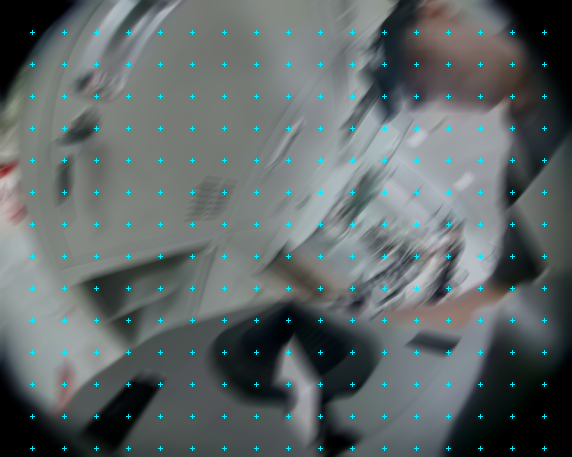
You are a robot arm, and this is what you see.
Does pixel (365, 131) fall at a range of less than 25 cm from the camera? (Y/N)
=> N
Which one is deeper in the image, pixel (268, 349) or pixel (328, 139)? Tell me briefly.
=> That would be pixel (328, 139).
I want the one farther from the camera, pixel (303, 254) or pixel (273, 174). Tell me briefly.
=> pixel (303, 254)
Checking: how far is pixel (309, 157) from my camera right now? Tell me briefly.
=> I'd say 39.7 cm.
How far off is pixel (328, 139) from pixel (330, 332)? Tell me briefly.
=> Around 53.5 cm, point to point.
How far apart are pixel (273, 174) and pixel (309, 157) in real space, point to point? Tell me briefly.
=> roughly 17.1 cm
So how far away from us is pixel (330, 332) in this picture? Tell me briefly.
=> Roughly 6.2 cm.
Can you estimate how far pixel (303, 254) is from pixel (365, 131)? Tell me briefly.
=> Just about 100.6 cm.
